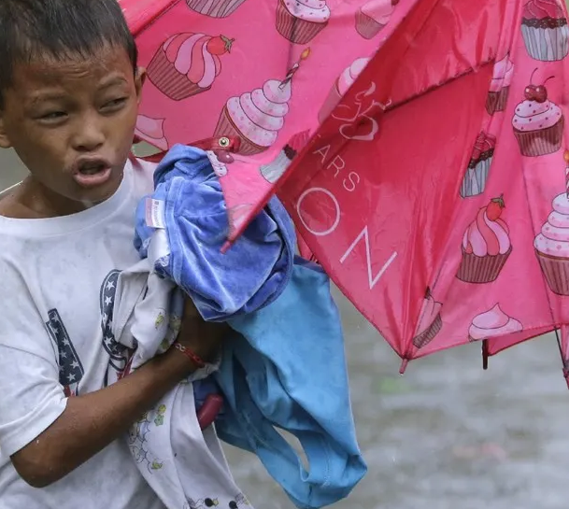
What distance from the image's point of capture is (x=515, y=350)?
1167cm

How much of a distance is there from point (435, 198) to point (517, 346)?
6895mm

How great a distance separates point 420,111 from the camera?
5.04 meters

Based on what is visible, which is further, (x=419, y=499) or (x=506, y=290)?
(x=419, y=499)

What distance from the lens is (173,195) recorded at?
451cm

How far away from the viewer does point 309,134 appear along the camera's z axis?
4.79 meters

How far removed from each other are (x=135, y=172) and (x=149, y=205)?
14.7 inches

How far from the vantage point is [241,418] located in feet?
16.1

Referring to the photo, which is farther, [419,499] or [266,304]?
[419,499]

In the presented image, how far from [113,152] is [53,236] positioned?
232 mm

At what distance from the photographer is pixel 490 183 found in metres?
5.06

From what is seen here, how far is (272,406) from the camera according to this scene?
4.69 metres

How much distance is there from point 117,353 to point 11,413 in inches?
8.4

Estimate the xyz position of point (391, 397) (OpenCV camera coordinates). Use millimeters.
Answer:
(349, 464, 10485)

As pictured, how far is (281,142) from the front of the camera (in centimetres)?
486

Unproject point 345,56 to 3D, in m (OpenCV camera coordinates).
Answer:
(0.09, -0.30, 4.90)

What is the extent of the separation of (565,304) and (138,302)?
2.68 ft

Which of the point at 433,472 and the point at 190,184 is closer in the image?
the point at 190,184

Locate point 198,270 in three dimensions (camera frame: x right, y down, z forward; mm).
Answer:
(-117, 22, 4388)

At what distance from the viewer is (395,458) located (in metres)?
9.43

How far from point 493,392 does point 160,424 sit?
6.08 metres
